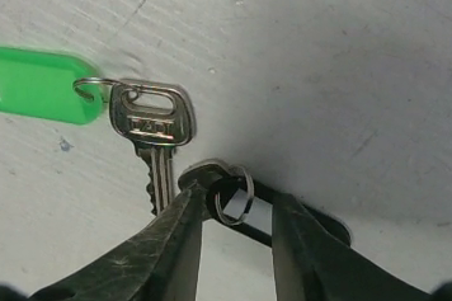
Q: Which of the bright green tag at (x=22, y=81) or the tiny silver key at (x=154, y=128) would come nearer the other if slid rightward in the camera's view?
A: the bright green tag
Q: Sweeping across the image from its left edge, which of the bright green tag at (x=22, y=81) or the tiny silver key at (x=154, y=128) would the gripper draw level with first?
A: the bright green tag
